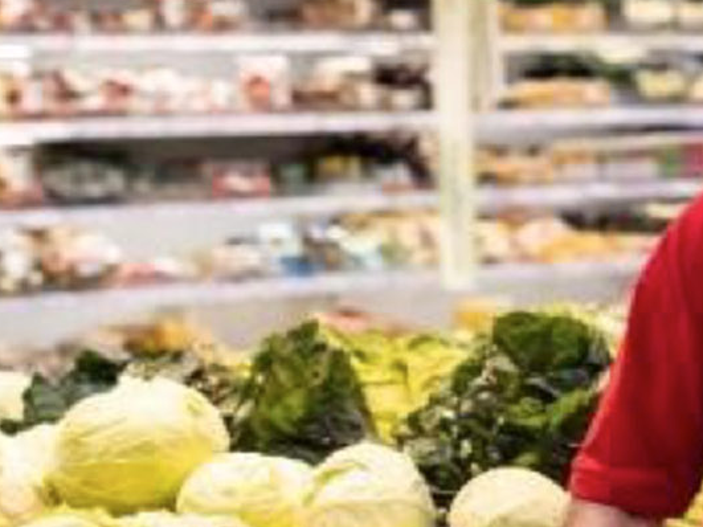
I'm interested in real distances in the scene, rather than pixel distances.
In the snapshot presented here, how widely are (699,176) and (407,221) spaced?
1.36 meters

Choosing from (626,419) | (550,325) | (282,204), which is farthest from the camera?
(282,204)

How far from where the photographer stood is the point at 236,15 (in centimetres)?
840

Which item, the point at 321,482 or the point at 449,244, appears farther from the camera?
the point at 449,244

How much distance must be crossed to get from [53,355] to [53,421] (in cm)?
441

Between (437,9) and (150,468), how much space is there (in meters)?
5.90

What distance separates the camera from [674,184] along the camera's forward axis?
9186mm

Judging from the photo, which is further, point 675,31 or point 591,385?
point 675,31

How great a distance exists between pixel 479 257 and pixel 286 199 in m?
0.90

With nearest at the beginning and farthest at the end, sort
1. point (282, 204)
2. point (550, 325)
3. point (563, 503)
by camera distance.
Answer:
point (563, 503)
point (550, 325)
point (282, 204)

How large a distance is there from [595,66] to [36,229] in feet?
8.67

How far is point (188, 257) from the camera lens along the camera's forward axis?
8458mm

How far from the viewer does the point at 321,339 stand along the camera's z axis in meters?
3.59

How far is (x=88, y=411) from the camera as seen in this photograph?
294cm

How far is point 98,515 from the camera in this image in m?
2.72

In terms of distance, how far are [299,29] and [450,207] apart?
3.17 ft

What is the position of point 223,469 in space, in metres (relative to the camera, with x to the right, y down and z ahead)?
(-0.18, 0.28, 2.89)

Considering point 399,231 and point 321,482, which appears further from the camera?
point 399,231

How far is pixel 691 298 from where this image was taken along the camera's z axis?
2.34 m

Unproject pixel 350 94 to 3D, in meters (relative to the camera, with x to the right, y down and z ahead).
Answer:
(0.00, -0.68, 8.50)

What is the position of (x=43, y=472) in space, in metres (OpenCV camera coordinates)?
(-0.45, 0.30, 3.08)

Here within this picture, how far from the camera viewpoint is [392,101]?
8604 millimetres

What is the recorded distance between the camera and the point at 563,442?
318 centimetres
